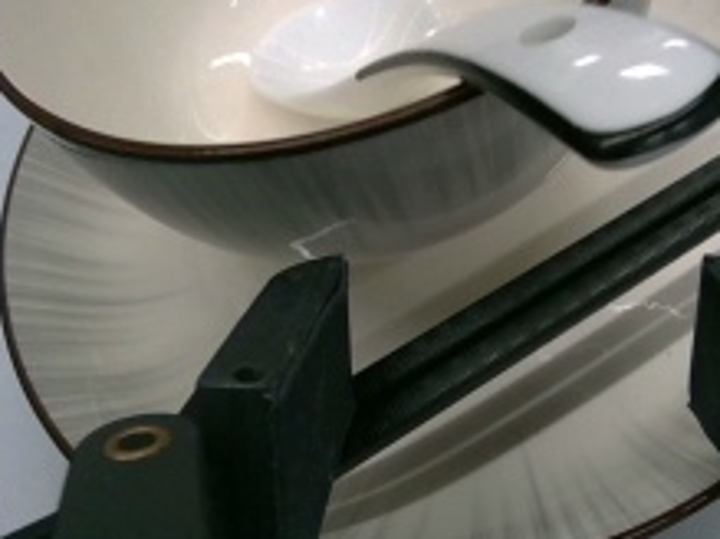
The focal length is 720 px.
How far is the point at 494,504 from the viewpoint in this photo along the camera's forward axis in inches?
4.61

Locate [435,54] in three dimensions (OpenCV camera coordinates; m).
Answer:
(0.010, -0.027, 0.089)

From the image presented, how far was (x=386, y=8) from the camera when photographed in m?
0.16

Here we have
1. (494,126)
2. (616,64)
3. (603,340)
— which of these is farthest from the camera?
(603,340)

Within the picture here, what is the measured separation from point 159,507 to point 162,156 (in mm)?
51

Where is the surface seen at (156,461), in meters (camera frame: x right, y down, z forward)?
(-0.017, 0.017, 0.064)

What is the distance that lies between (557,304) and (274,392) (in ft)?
0.14

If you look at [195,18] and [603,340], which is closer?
[603,340]

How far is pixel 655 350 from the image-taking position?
13.1 cm

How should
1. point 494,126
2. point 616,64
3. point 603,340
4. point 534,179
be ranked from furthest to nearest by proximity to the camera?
1. point 603,340
2. point 534,179
3. point 494,126
4. point 616,64

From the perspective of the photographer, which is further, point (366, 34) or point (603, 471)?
point (366, 34)

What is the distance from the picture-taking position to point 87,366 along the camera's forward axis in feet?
0.48

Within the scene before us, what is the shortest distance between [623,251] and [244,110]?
0.296 feet

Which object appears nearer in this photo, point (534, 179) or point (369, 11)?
point (534, 179)

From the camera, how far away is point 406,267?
15.6 cm

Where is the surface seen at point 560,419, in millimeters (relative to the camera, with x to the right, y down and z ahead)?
(37, 28, 129)

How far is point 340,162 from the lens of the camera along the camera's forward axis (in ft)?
0.30

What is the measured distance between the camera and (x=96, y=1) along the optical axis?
5.67 inches

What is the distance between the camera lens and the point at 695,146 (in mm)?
150

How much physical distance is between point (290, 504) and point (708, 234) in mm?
80

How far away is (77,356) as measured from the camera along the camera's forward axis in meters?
0.15

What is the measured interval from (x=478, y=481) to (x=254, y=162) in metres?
0.07
